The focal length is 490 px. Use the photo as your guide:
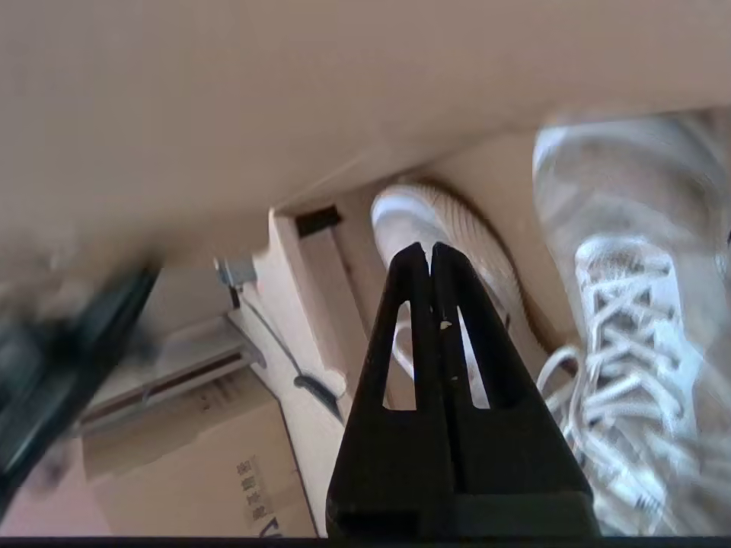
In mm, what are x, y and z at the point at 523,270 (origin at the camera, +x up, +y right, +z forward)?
(2, 107, 328)

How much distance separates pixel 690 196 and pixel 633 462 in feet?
0.41

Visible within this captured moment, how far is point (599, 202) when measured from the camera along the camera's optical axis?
0.761 ft

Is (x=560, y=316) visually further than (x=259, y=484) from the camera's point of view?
No

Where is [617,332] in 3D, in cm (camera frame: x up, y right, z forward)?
(-2.8, 12.0, 22.6)

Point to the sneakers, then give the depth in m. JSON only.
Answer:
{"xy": [629, 304], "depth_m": 0.223}

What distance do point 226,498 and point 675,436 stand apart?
3.596 feet

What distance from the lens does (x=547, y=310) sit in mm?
323

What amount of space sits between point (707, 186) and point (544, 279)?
11.9 cm

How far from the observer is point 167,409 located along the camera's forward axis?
3.863 feet

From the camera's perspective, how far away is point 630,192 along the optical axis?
22.3cm

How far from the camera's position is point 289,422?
1.16 meters

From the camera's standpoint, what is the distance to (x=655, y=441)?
212 mm

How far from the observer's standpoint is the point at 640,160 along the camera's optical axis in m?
0.22

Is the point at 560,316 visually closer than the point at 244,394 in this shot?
Yes

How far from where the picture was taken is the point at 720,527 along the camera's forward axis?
19.9 cm

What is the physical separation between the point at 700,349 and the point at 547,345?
135 millimetres
